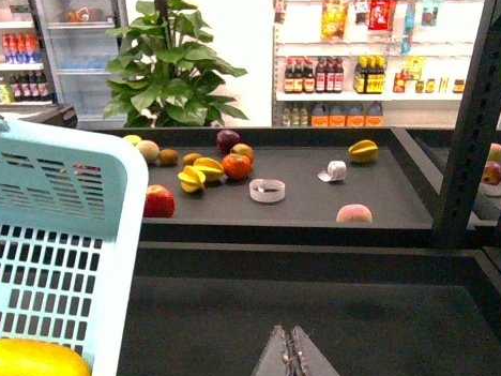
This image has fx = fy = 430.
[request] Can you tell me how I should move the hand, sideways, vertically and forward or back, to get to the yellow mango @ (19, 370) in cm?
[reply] Left: 24.1 cm / down: 26.8 cm / forward: 23.8 cm
